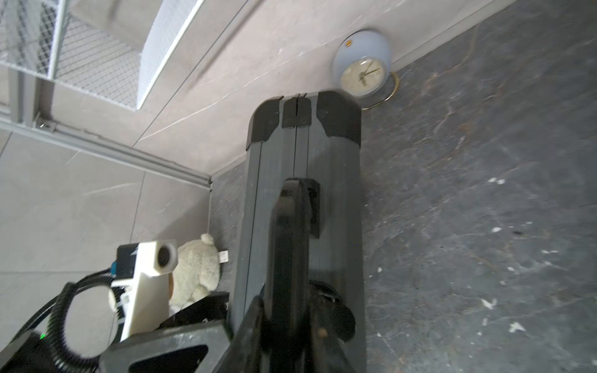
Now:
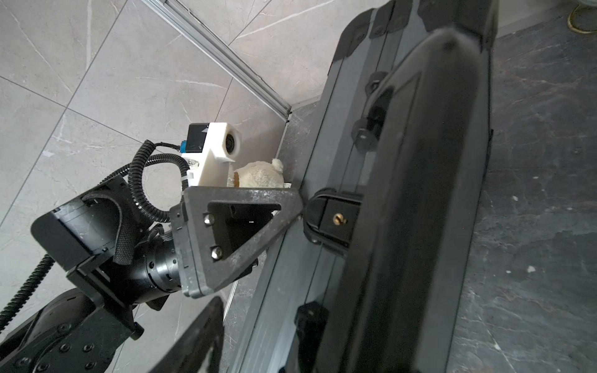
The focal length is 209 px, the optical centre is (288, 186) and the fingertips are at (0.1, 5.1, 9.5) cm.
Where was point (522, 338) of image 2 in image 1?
[388, 321]
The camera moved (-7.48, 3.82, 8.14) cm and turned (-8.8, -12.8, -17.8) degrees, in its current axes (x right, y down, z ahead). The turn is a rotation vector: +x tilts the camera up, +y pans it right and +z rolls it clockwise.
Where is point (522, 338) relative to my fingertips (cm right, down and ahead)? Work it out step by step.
Match in image 1: (388, 321)
Lens distortion: small
Corrected for the turn = (388, 321) rotated by (8.8, 12.8, 17.8) degrees = (394, 322)
Shift in x = 394 - 522 = -128 px
Pixels from centre = 394 - 288 = 106 px
Depth = (focal length * move right - pixels from centre * move ahead) / shift = (209 * (-7.48) - 106 * 8.14) / (-128) = (-1563.32 - 862.84) / (-128) = -2426.16 / (-128) = 19.0 cm
Right of the camera ~ 21.3 cm
Down from the camera ~ 12.8 cm
Offset = (right, down, depth) - fingertips = (21.3, 12.8, 19.0) - (0.1, 5.1, 9.5) = (21.2, 7.7, 9.5) cm
Between the fingers? no
